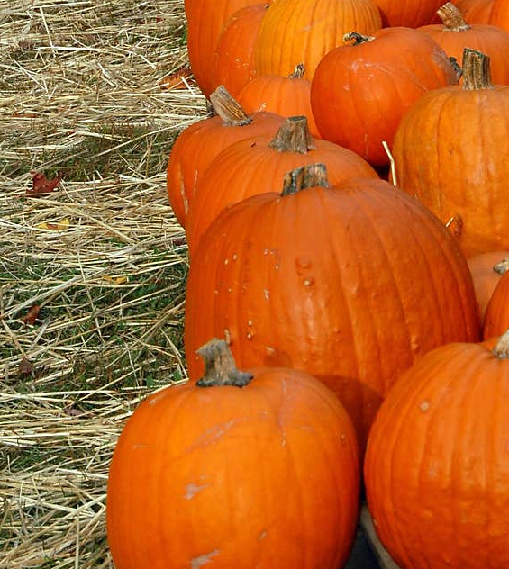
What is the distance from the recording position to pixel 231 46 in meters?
4.66

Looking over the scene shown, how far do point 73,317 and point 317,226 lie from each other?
1536 millimetres

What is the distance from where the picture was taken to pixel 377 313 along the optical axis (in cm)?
266

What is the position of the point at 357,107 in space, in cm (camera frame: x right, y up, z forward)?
(31, 53, 365)

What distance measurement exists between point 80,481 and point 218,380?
35.5 inches

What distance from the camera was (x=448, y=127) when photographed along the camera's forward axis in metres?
3.20

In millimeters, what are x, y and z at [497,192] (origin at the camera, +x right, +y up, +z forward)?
(637, 242, 3206)

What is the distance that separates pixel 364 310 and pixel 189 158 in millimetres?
1326

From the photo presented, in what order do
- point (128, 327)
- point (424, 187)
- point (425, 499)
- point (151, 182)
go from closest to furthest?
point (425, 499), point (424, 187), point (128, 327), point (151, 182)

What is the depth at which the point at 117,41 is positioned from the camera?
6.81 meters

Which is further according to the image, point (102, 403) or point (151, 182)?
point (151, 182)

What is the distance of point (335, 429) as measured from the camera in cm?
233

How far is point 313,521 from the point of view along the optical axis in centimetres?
227

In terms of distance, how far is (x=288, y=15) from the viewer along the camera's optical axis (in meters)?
4.26

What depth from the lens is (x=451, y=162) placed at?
10.6ft

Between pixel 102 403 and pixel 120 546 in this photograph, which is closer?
pixel 120 546

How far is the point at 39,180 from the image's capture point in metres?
5.10

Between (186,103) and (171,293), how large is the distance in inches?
80.0

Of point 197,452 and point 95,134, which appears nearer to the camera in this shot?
point 197,452

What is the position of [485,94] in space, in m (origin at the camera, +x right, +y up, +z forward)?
(0.61, 0.50, 3.21)

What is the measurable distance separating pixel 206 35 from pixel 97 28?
6.29ft

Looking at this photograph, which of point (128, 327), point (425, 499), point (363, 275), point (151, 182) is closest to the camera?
point (425, 499)

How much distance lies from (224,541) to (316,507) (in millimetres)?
182
